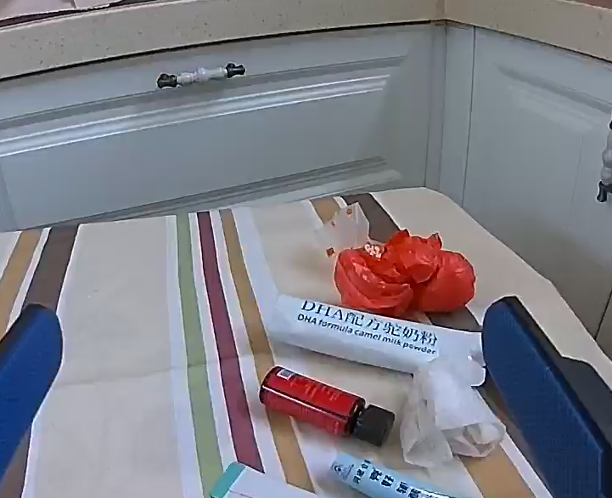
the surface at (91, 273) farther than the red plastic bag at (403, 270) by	7.0 cm
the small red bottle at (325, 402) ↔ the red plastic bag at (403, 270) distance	10.8 cm
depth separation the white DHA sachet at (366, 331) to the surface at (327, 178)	51.9 cm
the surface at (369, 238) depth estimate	43.8 cm
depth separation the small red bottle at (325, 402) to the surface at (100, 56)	31.5 cm
